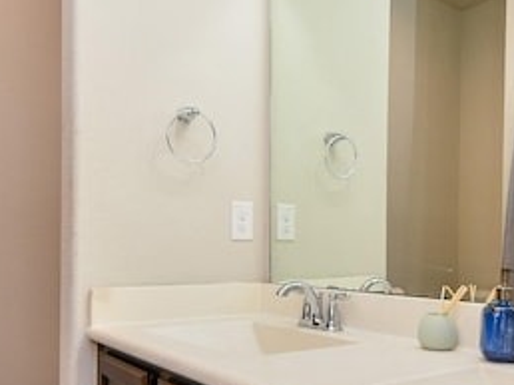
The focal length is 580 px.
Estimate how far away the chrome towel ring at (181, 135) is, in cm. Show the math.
Opposite edges: (191, 105), (191, 163)
Physical span: about 17.0 cm
Span in the image = 163 - 105 = 58 px
Distance = focal length * physical span / span in the image = 580 * 17.0 / 58 = 170.0 cm
